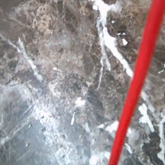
1. When you look at this photo, can you tell me which of the two, the surface at (x=3, y=24) or the surface at (x=159, y=73), is positioned farther away from the camera that took it?
Options: the surface at (x=3, y=24) | the surface at (x=159, y=73)
the surface at (x=3, y=24)
2. How far off is the surface at (x=161, y=55) from the surface at (x=138, y=148)?
Options: 10.0 centimetres | 14.4 centimetres | 4.8 centimetres | 6.9 centimetres
6.9 centimetres
3. Report the point-to-point distance between the surface at (x=109, y=49) and the surface at (x=46, y=152).
Options: 14.2 centimetres | 9.3 centimetres
9.3 centimetres
4. What is the depth value of the surface at (x=86, y=126)?
Options: 17.8 centimetres | 81.0 centimetres | 37.9 centimetres
17.8 centimetres
5. Let me know the depth of the surface at (x=161, y=55).
Options: 39.7 centimetres | 61.2 centimetres | 25.7 centimetres | 16.6 centimetres
16.6 centimetres
6. Tell me the distance between the camera and the surface at (x=46, y=152).
Options: 8.5 centimetres | 3.9 centimetres | 18.5 centimetres | 1.8 centimetres
18.5 centimetres
7. Would you say the surface at (x=109, y=49) sits under 13 centimetres away from the camera?
Options: Yes | No
No
8. what depth is the surface at (x=138, y=148) at
Options: 27.1 centimetres | 45.5 centimetres | 16.2 centimetres
16.2 centimetres
